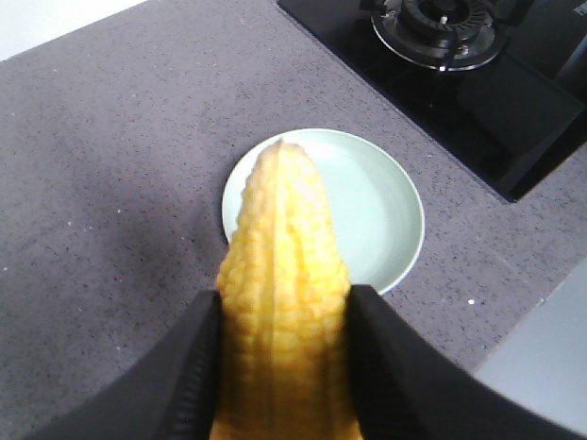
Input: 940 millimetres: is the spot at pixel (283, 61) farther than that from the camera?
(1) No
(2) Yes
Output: 1
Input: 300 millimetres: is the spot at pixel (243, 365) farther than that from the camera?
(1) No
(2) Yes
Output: 1
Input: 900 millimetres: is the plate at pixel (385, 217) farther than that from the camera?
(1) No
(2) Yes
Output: 1
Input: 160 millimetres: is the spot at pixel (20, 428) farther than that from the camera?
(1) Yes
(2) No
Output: 1
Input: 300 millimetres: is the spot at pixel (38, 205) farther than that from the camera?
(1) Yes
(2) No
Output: 1
